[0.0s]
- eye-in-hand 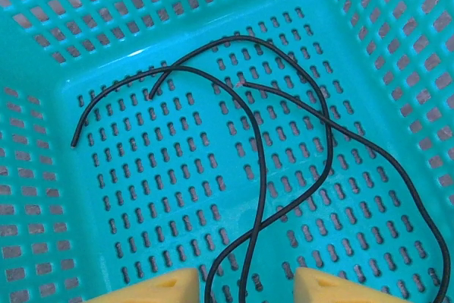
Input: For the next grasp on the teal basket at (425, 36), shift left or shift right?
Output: Right
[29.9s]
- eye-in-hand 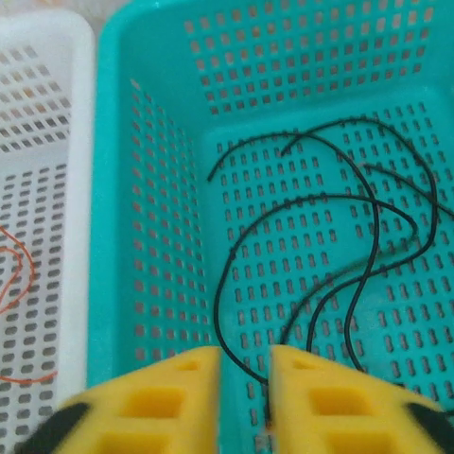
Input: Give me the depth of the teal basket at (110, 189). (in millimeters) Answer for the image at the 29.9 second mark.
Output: 179 millimeters
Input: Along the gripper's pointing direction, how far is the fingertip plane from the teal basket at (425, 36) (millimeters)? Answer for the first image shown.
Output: 80 millimeters
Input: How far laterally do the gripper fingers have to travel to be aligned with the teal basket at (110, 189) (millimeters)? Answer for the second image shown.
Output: Left: 66 millimeters
